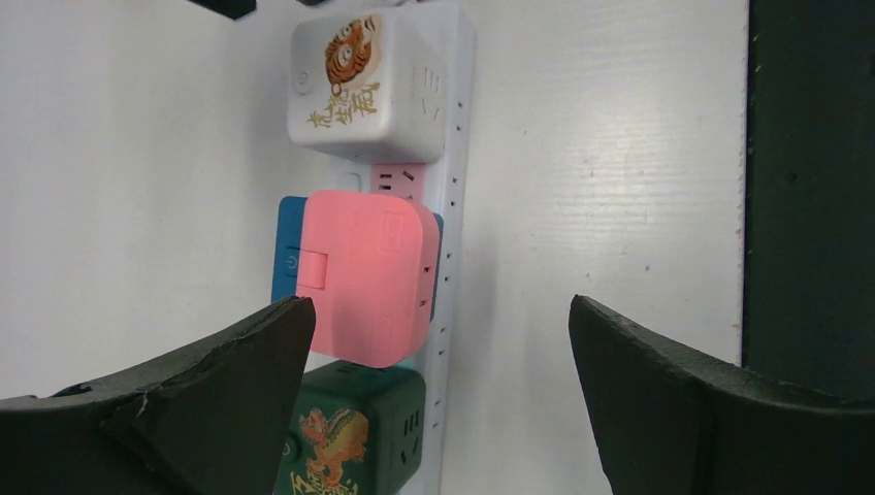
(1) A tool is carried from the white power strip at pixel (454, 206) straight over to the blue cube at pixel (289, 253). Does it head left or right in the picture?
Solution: Left
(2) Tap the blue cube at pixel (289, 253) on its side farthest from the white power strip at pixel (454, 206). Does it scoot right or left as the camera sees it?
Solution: Right
